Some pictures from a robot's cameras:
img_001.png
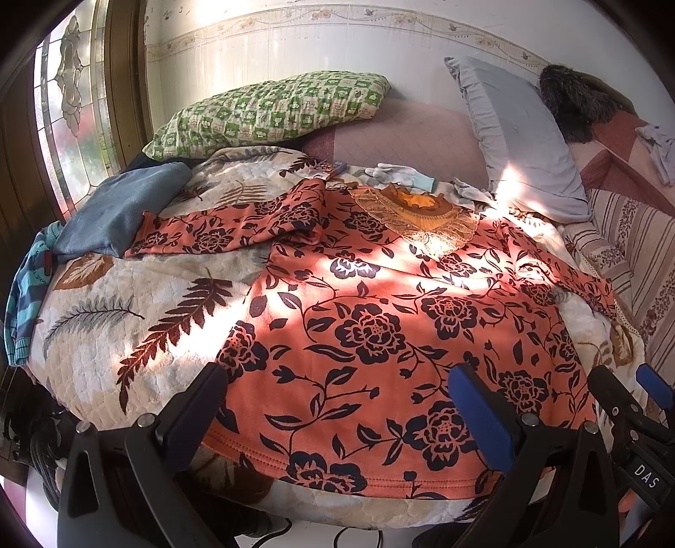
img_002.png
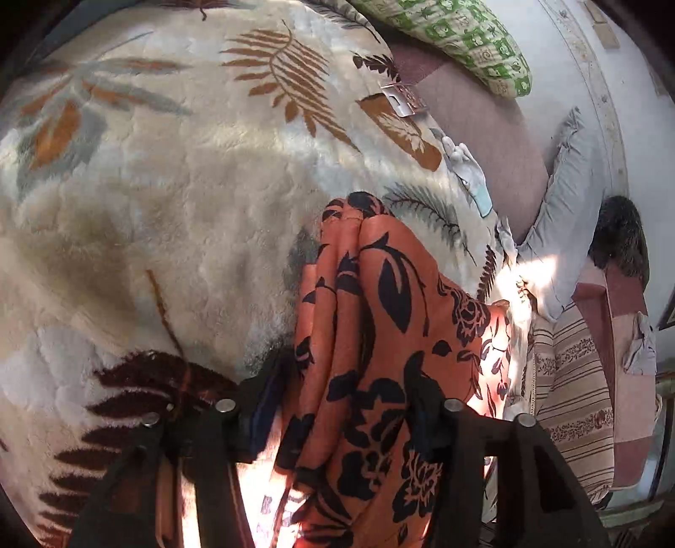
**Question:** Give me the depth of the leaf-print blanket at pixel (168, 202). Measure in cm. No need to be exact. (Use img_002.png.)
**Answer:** About 9cm from the camera.

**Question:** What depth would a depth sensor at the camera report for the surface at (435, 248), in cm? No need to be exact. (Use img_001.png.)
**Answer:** That's 41cm.

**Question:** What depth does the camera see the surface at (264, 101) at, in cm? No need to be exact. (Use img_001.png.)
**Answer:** Depth: 51cm.

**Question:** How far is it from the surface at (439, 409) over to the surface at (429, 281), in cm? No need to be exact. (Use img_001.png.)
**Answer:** Approximately 18cm.

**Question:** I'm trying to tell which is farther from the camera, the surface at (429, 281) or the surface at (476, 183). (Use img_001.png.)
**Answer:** That's the surface at (476, 183).

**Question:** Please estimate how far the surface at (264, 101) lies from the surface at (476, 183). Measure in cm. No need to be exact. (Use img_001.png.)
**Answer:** Approximately 59cm.

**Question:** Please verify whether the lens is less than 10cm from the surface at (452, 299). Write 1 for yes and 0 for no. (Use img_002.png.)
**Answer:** 0

